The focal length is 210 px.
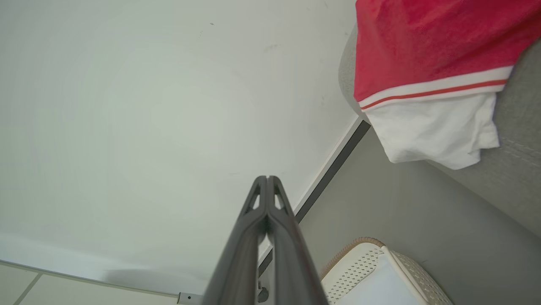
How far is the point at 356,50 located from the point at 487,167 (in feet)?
0.555

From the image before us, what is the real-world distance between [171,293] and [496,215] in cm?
131.4

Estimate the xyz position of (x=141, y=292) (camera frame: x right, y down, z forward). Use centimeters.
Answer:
(-56.1, 53.8, 87.8)

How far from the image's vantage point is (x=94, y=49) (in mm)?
529

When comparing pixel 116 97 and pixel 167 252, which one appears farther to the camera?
pixel 167 252

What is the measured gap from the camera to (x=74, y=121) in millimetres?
613

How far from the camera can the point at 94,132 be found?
637 millimetres

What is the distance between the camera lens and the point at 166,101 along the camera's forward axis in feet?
2.018

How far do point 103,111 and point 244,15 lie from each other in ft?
1.644

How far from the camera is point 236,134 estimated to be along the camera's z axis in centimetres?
68.8

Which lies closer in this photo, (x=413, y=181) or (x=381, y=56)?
(x=381, y=56)

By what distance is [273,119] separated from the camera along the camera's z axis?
0.676m

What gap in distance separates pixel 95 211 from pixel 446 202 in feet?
3.675

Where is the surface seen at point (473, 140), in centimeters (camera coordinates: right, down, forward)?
(16.3, -2.3, 15.7)

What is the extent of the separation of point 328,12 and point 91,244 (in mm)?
1231

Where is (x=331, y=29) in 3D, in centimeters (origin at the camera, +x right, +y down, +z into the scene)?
(17.4, -38.9, 56.6)

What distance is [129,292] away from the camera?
0.860 meters

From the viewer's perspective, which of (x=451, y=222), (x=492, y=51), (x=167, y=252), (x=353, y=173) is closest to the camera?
(x=492, y=51)

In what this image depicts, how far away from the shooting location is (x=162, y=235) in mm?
871

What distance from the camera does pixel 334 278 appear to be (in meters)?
0.488

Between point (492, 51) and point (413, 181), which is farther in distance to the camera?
point (413, 181)

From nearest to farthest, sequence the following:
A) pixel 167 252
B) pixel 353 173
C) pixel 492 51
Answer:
pixel 492 51 → pixel 353 173 → pixel 167 252

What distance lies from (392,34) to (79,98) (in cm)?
78.8
